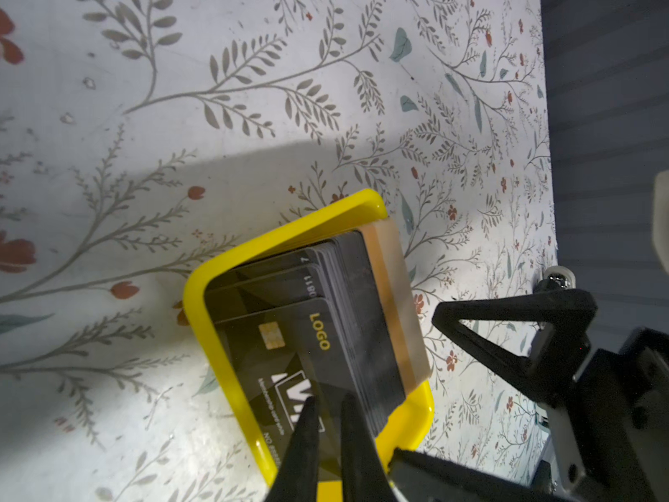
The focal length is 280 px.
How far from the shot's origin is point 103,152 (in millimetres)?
99

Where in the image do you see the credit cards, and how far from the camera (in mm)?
(297, 345), 114 mm

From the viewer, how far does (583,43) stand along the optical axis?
1.466ft

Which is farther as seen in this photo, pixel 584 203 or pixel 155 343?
pixel 584 203

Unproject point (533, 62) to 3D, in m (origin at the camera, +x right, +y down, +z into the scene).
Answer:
(0.285, -0.253, 0.410)

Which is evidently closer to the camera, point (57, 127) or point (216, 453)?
point (57, 127)

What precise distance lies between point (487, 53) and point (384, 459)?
0.372 meters

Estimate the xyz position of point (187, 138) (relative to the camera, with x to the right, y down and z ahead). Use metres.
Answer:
(-0.062, -0.044, 0.117)

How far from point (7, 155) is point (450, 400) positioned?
310 millimetres

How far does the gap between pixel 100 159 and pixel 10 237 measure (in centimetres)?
3.4

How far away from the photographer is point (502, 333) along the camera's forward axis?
0.334 metres

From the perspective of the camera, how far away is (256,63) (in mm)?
137

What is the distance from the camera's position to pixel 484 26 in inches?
12.00

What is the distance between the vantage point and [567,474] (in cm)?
13.3

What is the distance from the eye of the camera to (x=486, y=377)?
0.307 m

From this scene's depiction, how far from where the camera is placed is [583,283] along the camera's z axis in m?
0.517

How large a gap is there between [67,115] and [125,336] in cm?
7.4

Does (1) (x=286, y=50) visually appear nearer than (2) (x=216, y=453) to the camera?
No
